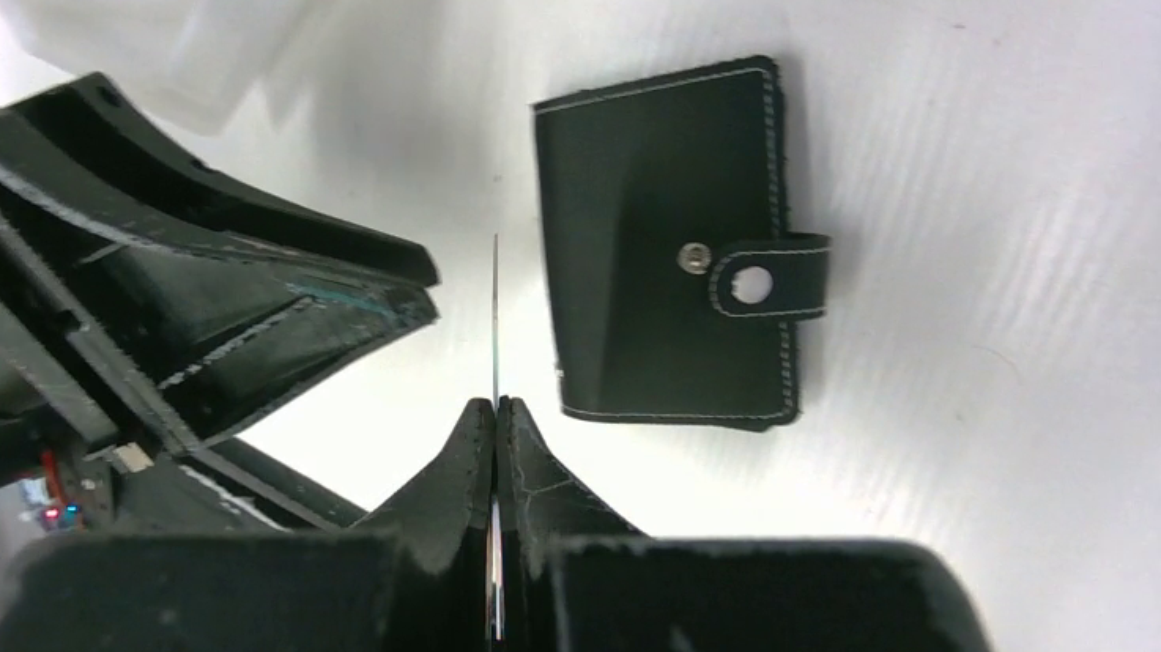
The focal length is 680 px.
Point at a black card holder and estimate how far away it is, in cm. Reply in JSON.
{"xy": [684, 276], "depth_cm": 20.0}
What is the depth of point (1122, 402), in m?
0.17
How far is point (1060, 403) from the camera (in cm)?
17.3
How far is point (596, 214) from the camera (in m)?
0.21
